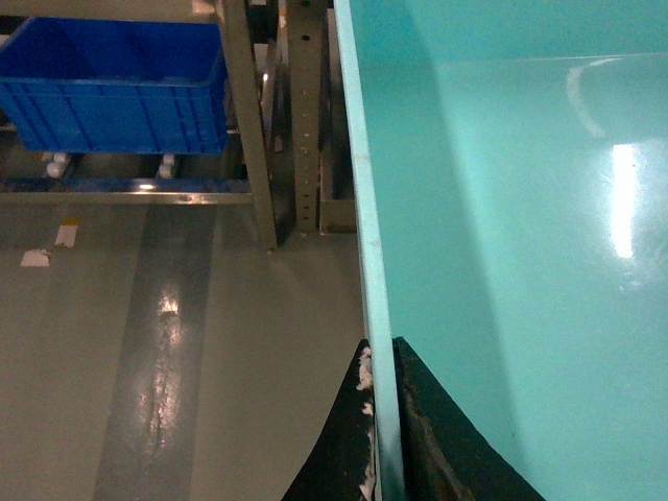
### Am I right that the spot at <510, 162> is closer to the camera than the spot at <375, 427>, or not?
No.

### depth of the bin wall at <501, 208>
18.9 centimetres.

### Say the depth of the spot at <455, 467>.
6.3 centimetres.

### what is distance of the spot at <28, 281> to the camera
103.2 centimetres.

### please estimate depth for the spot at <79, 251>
107.3 centimetres.

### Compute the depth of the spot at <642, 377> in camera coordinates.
16.5 centimetres.

